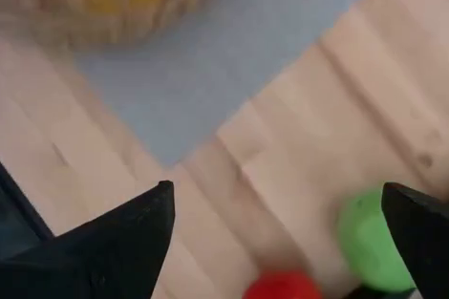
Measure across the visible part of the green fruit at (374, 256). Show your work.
Real span ≈ 7.4 cm
Opposite edges: (356, 198), (386, 291)
Apparent span = √((386 − 356)² + (291 − 198)²) = 98 px
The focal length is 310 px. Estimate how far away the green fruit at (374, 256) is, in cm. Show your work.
Distance from the camera = focal length × real span / apparent span = 310 × 7.4 / 98 = 23.4 cm
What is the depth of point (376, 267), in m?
0.23
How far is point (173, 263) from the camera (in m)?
0.30
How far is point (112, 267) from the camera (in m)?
0.07
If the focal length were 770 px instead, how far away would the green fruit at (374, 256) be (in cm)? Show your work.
Distance from the camera = focal length × real span / apparent span = 770 × 7.4 / 98 = 58.1 cm
